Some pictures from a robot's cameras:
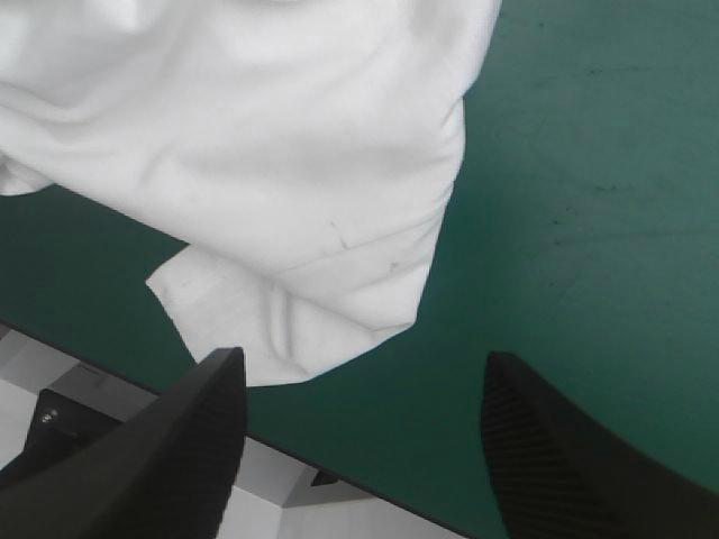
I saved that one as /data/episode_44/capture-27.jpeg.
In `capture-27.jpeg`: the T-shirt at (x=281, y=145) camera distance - 20 cm
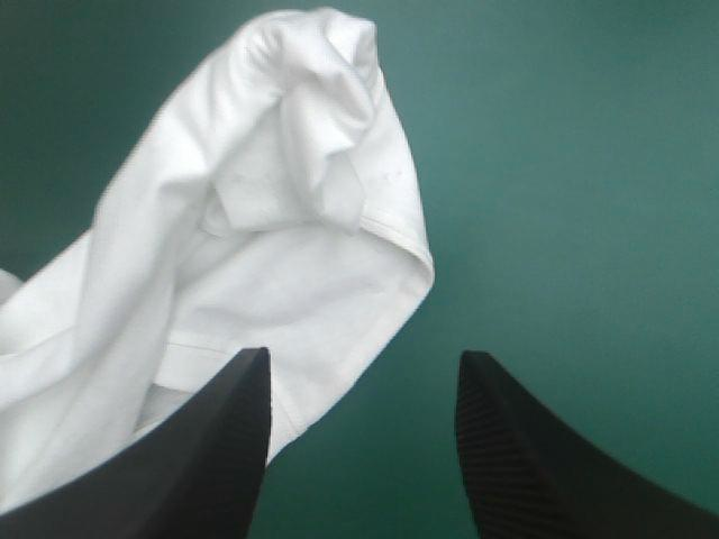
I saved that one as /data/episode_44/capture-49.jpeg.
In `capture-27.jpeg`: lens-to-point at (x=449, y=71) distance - 19 cm
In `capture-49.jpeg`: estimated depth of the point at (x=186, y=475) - 7 cm
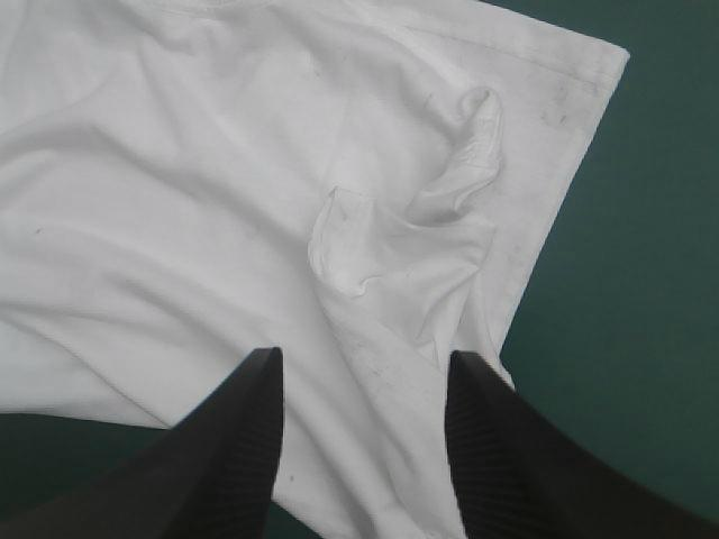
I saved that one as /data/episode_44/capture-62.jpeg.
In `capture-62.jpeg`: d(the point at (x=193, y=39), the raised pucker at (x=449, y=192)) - 18 cm
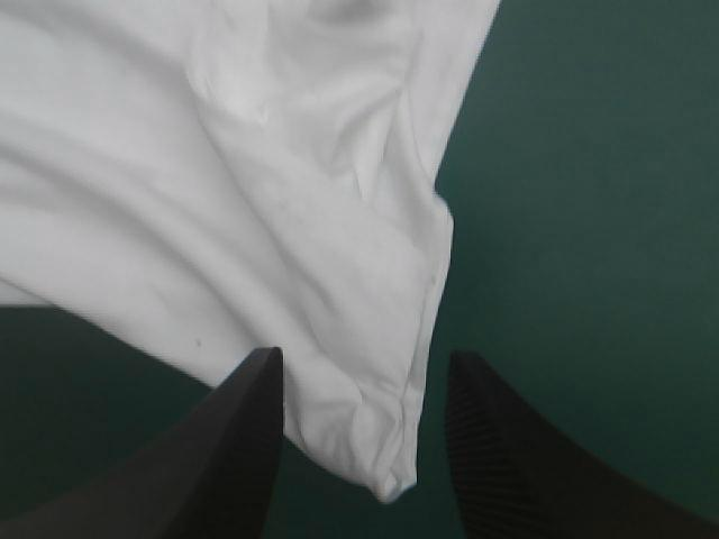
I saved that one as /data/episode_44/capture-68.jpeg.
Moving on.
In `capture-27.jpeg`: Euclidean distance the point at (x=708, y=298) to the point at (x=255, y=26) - 20 cm
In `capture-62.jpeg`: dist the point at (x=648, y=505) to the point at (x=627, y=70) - 28 cm
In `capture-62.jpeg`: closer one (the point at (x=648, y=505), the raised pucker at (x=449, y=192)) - the point at (x=648, y=505)
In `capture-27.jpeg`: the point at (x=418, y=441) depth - 25 cm
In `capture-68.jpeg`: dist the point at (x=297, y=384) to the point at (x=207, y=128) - 12 cm
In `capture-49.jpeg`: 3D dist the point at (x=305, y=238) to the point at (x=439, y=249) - 6 cm
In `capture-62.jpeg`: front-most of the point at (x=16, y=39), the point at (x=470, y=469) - the point at (x=470, y=469)
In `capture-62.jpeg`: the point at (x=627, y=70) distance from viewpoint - 29 cm
